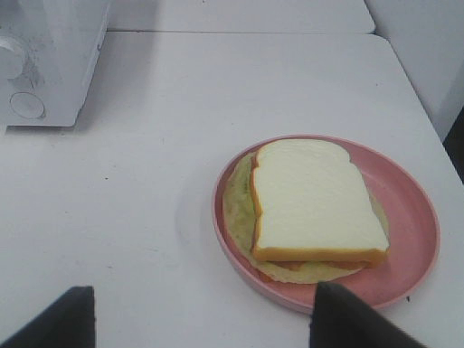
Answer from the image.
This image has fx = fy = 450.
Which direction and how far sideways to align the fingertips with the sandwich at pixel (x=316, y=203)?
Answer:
10.6 cm right
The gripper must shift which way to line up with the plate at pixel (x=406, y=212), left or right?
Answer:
Right
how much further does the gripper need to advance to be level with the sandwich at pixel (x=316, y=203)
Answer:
27.0 cm
